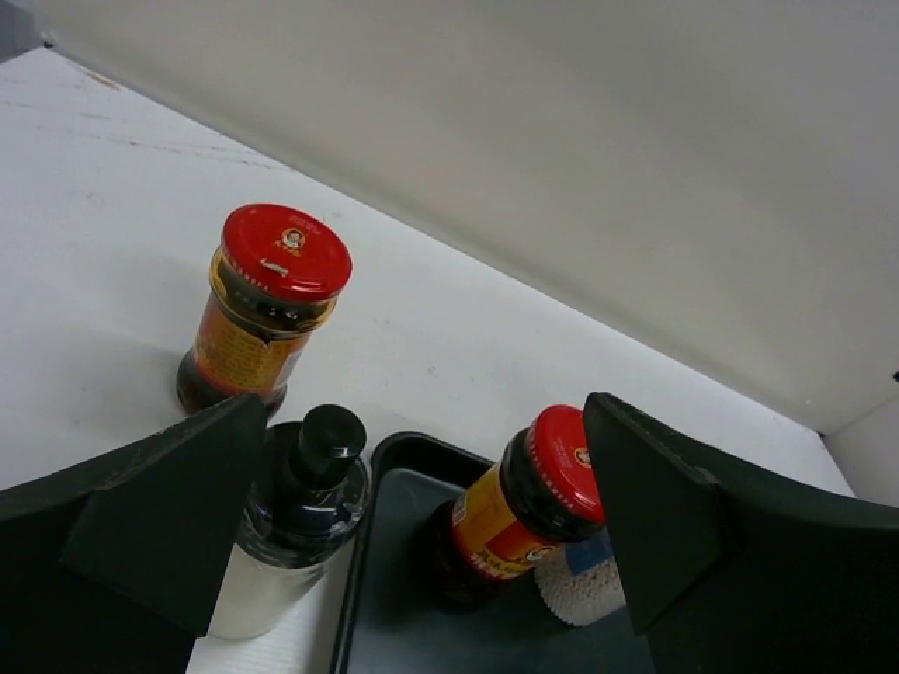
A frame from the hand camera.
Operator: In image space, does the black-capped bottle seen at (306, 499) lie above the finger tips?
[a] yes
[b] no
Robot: b
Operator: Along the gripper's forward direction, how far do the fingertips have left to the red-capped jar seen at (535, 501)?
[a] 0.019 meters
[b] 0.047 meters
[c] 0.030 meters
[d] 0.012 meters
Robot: c
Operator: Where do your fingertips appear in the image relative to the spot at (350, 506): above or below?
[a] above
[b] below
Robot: a
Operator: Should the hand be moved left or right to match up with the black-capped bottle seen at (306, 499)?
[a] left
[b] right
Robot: a
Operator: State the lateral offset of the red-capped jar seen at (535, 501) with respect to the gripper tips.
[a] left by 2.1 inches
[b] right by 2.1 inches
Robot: b
